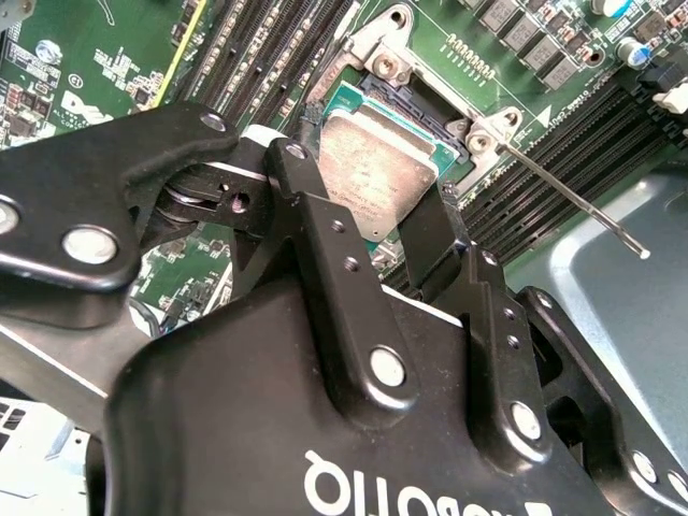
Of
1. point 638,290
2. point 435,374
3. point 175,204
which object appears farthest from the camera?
point 638,290

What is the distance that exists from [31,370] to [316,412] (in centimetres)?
4.2

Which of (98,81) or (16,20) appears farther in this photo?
(98,81)

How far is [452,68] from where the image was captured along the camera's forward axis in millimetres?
148

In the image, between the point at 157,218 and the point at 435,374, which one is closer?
the point at 435,374

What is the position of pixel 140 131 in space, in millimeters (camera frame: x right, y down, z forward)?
(-42, -26, 89)

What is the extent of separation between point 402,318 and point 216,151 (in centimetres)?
5.9

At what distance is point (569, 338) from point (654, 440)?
0.03 metres

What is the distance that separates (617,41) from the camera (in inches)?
5.52

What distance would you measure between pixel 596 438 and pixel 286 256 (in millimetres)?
83

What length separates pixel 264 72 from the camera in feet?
0.49

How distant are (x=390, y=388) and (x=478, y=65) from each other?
0.412 ft

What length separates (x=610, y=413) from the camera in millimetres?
99

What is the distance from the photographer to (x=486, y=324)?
0.10m

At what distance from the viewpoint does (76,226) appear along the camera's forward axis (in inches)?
2.50

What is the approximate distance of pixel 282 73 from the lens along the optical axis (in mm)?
150

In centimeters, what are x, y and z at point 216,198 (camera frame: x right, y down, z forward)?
(-3.2, -1.5, 10.9)

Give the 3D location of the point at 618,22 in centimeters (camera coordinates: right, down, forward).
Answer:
(9.0, -7.6, 13.7)

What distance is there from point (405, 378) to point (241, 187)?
66 millimetres

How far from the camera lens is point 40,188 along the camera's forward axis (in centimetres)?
6.5

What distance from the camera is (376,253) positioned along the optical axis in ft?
0.65

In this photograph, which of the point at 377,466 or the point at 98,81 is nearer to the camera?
the point at 377,466

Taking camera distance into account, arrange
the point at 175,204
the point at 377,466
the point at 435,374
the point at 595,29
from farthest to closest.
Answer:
the point at 595,29, the point at 175,204, the point at 435,374, the point at 377,466
